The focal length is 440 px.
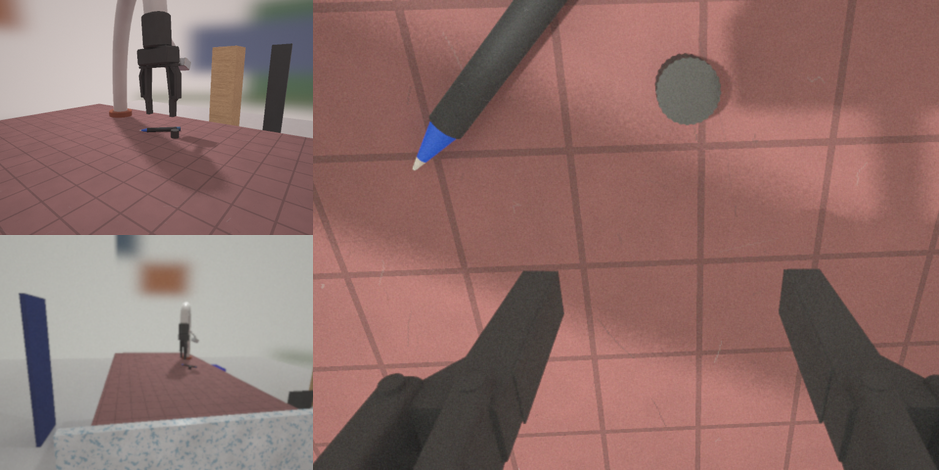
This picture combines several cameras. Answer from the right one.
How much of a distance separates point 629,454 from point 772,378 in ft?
0.313

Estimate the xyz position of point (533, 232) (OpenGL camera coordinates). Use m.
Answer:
(-0.040, 0.001, -0.197)

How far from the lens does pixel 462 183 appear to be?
0.619 ft

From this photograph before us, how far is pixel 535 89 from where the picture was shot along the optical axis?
17.1 centimetres

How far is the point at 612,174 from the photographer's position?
0.184 metres

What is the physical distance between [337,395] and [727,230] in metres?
0.216

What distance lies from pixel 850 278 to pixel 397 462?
18.9 cm

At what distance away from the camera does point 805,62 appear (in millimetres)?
162

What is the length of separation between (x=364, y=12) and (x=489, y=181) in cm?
7.0

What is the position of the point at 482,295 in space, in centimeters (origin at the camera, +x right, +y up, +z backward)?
(-6.6, -2.8, -21.3)

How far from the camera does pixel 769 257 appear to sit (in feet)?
0.649

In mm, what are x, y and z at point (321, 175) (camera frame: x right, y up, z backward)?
(-122, 24, -190)

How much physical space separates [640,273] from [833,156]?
97 mm

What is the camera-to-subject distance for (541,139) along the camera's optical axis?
17.9 cm

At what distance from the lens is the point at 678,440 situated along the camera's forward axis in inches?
9.89

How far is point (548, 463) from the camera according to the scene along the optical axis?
26.2cm

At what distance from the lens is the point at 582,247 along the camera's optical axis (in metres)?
0.199

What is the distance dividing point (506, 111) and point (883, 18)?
0.144 metres
